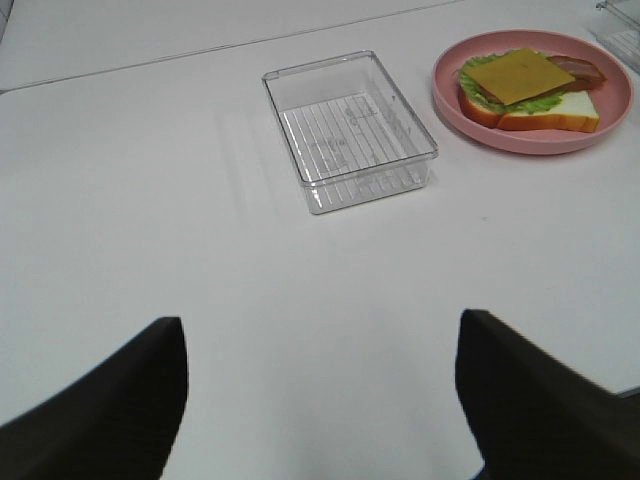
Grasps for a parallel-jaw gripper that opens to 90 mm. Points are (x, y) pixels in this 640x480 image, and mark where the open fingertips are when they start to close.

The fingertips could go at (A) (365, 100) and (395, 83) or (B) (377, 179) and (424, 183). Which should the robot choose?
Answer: A

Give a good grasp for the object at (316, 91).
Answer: [[262, 154], [305, 140]]

